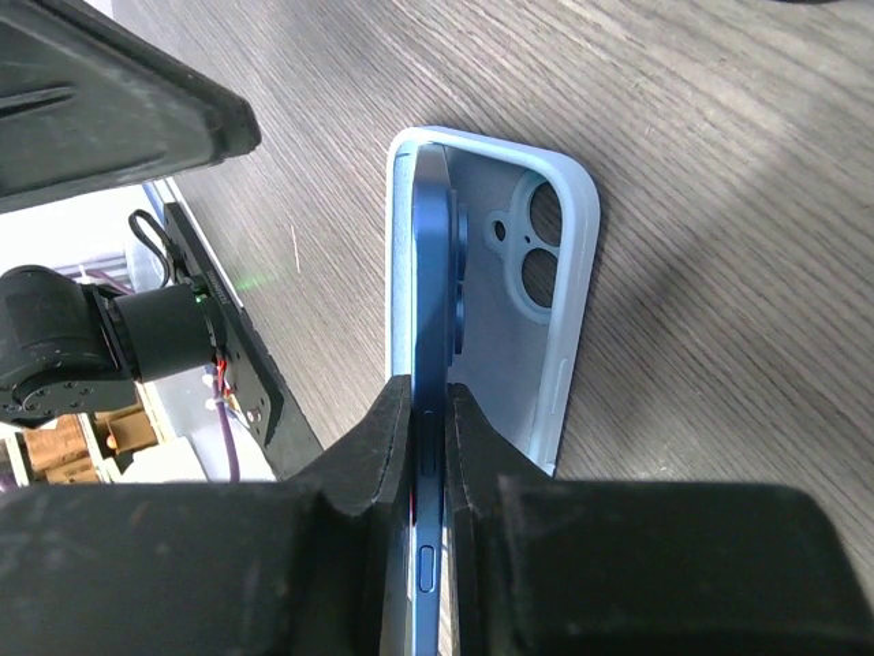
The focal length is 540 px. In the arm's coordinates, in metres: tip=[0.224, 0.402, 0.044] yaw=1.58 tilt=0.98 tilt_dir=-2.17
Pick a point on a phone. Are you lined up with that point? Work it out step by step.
Phone: pixel (433, 275)
Where the gripper would land if lowered vertically: (498, 365)
Gap right in the picture ≈ 0.029 m (measured parallel to the ground, though from here the point appears left of the landing spot)
Gap up in the picture ≈ 0.045 m
Picture right, in the arm's axes = (cos(yaw), sin(yaw)) = (cos(1.58), sin(1.58)) = (-0.009, 1.000)
Picture up, in the arm's axes = (-sin(yaw), cos(yaw)) = (-1.000, -0.009)
Move = gap right * picture right + gap up * picture up = 0.029 * (-0.009, 1.000) + 0.045 * (-1.000, -0.009) = (-0.045, 0.029) m
Goal = tip + move = (0.224, 0.402) + (-0.045, 0.029) = (0.179, 0.431) m
Distance to move = sqrt((-0.045)^2 + 0.029^2) = 0.054 m
Lined up (within 0.02 m)? 0.054 >= 0.02, so no
